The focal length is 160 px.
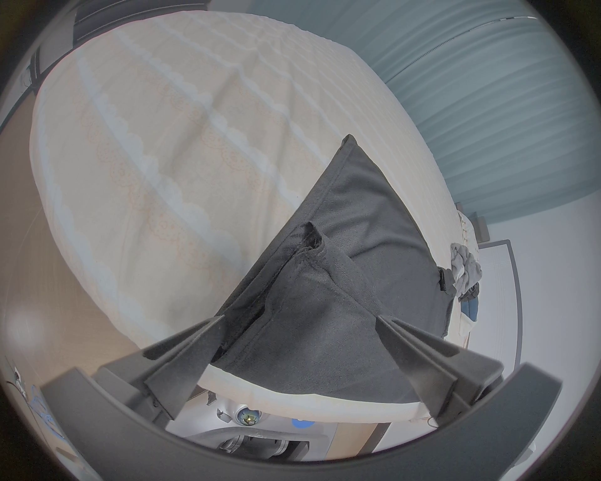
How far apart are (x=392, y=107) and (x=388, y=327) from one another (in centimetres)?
81.3

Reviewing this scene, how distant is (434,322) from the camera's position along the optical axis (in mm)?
283

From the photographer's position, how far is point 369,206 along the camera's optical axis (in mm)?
203

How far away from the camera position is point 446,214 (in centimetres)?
60.6

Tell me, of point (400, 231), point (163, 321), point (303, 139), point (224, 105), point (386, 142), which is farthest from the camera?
point (386, 142)

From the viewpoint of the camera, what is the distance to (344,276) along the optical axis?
14.3cm

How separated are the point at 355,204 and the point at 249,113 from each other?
0.513ft

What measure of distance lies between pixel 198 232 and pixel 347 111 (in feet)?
1.047

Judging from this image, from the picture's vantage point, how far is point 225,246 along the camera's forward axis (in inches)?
4.32

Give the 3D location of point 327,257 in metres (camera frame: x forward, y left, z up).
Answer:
(0.134, -0.023, -0.014)

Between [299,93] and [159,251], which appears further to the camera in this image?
[299,93]

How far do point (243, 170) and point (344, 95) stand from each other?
31.9cm

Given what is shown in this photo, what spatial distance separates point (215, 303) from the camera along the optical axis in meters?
0.100

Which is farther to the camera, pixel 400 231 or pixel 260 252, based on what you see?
pixel 400 231

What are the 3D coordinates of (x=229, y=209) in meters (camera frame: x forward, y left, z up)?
(0.116, 0.053, 0.023)

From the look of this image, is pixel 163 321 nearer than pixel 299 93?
Yes

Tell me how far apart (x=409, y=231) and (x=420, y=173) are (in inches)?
13.68

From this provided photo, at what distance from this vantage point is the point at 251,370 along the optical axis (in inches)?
3.86

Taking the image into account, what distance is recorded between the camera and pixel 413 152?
458 millimetres

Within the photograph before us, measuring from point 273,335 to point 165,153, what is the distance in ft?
0.525

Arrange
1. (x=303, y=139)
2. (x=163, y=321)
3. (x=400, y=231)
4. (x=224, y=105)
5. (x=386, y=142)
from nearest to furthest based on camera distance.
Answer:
(x=163, y=321), (x=224, y=105), (x=303, y=139), (x=400, y=231), (x=386, y=142)

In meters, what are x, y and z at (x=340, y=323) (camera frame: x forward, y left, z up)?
(0.139, -0.037, -0.078)

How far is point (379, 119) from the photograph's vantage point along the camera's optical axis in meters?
0.341
